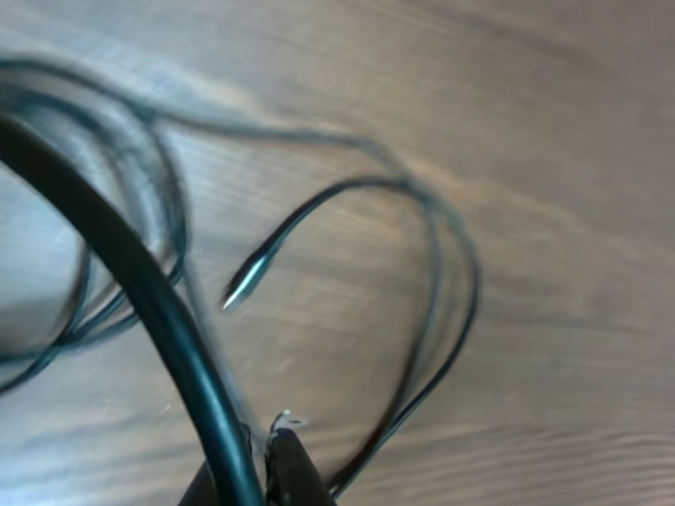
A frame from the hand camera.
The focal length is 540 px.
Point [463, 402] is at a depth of 0.376 m.
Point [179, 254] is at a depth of 0.251 m.
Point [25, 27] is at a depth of 0.205 m.
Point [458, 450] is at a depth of 0.376 m.
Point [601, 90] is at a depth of 0.441 m.
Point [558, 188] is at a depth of 0.418 m.
